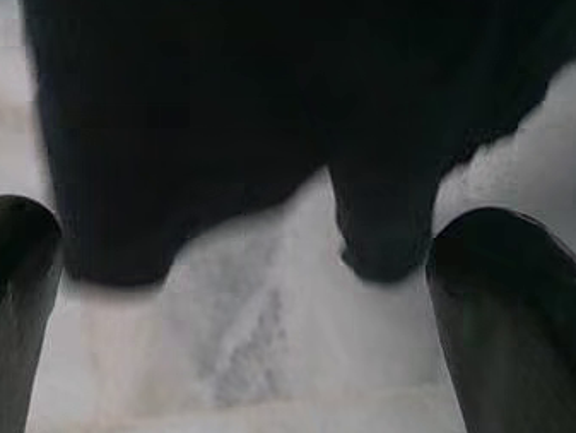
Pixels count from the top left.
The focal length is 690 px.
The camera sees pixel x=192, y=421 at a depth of 69.7 centimeters.
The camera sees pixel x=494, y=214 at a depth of 10.0 centimeters.
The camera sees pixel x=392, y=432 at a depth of 65.8 centimeters.
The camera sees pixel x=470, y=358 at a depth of 9.3 centimeters.
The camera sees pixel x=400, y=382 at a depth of 66.9 centimeters.
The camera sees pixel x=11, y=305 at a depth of 7.3 centimeters.
